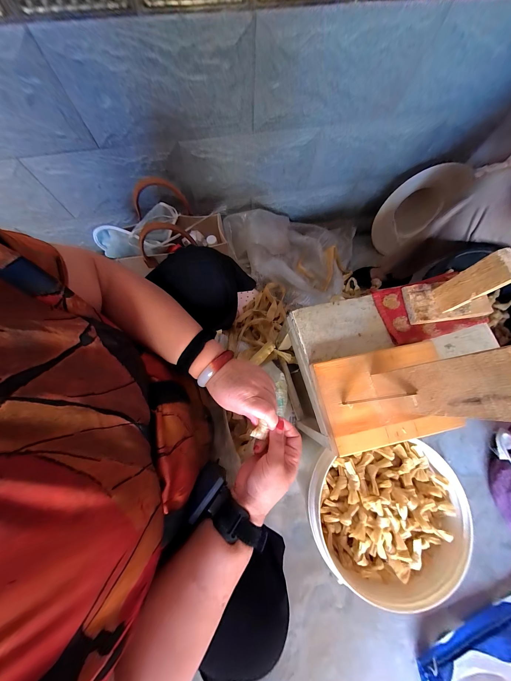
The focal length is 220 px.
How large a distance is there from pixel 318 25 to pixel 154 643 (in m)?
0.99

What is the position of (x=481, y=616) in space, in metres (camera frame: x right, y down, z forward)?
(0.657, 0.803, 0.649)

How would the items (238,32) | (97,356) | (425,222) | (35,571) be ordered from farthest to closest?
1. (425,222)
2. (238,32)
3. (97,356)
4. (35,571)

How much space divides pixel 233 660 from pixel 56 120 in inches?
40.55

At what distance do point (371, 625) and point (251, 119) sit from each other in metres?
1.42

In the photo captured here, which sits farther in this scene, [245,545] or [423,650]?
[423,650]

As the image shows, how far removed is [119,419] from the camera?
0.684 ft

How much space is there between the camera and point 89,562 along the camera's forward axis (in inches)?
6.19

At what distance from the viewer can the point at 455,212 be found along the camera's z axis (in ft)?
1.89

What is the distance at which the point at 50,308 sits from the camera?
198 millimetres

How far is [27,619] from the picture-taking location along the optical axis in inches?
5.12

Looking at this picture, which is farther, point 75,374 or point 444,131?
point 444,131

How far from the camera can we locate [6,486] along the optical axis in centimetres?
13.8

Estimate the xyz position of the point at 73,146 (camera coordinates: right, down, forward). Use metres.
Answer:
(-0.459, -0.488, 0.562)

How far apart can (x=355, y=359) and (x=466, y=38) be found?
0.83 m

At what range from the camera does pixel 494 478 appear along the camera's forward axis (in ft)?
2.39

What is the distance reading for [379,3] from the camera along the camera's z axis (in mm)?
463

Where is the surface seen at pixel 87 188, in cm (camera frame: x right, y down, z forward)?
(-50.0, -45.4, 66.6)

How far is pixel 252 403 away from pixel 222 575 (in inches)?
7.31

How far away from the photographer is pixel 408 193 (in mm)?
826

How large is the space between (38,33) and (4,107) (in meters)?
0.17

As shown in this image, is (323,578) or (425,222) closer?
(323,578)

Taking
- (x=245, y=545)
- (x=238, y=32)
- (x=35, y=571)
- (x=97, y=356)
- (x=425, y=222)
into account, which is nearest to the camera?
(x=35, y=571)
